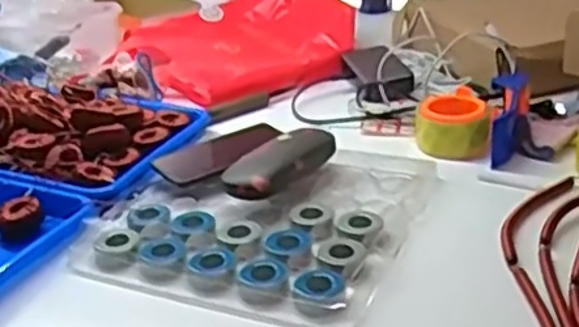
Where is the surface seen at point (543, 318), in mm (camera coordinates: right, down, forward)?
(206, 126, 669)

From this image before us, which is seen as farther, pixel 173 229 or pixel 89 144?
pixel 89 144

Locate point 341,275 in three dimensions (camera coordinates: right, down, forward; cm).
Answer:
(4.6, 9.9, 72.4)

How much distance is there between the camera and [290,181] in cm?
84.9

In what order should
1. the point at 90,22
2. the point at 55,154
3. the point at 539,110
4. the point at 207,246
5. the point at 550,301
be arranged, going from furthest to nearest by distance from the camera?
the point at 90,22 → the point at 539,110 → the point at 55,154 → the point at 207,246 → the point at 550,301

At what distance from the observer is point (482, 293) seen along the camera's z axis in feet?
2.31

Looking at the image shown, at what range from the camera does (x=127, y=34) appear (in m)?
1.27

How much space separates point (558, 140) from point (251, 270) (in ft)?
1.40

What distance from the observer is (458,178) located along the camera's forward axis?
89.9 cm

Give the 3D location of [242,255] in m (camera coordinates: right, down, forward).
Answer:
(-0.044, 0.086, 0.758)

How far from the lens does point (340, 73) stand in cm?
117.2

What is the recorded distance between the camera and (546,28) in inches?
42.57

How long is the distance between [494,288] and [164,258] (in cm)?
30.5

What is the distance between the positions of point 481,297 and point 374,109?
424 mm

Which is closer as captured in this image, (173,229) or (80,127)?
(173,229)

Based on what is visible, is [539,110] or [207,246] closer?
[207,246]

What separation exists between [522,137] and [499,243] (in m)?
0.22

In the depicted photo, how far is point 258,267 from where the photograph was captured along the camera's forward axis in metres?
0.73

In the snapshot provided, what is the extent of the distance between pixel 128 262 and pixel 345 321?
22.3 centimetres

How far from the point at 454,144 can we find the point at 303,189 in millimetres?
197

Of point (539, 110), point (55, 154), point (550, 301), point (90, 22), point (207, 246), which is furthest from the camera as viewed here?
point (90, 22)

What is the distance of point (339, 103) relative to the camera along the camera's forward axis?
1114 millimetres

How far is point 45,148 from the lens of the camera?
0.92 meters
